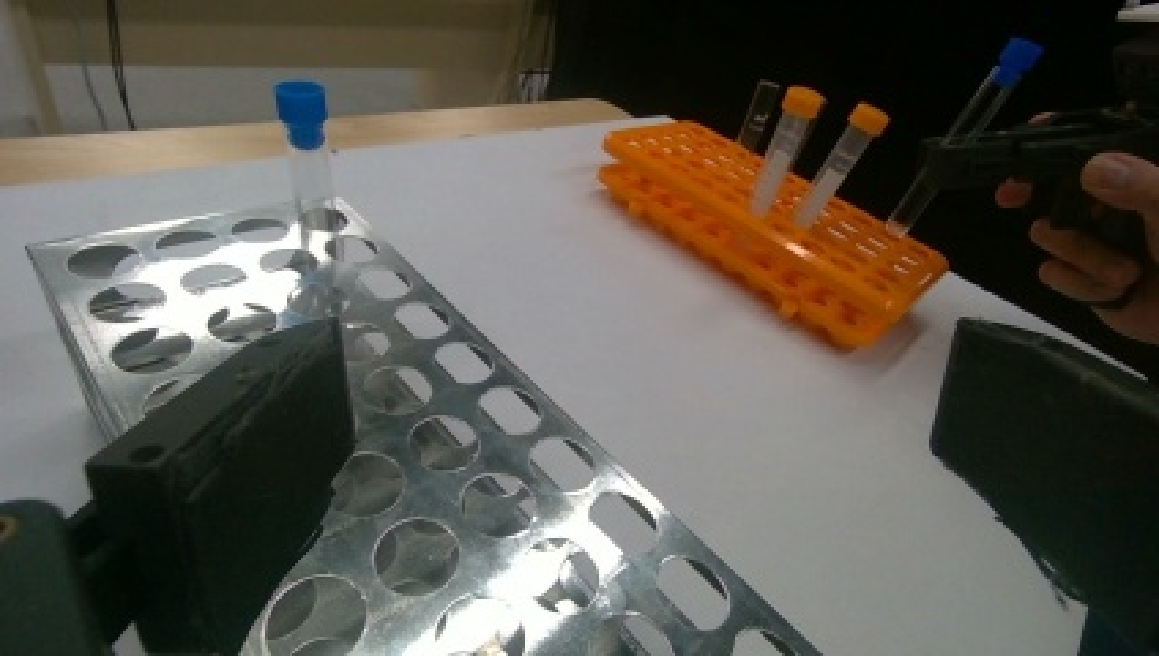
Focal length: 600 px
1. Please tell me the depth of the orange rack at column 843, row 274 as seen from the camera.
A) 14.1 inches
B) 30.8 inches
A
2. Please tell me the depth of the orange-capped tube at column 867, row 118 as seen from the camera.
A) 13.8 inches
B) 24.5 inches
A
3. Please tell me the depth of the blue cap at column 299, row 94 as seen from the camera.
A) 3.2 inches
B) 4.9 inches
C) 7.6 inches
C
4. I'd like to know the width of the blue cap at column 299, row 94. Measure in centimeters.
1.5 centimeters
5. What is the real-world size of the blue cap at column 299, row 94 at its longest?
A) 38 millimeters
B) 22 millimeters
B
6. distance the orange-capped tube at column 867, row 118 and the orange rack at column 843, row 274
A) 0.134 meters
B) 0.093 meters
B
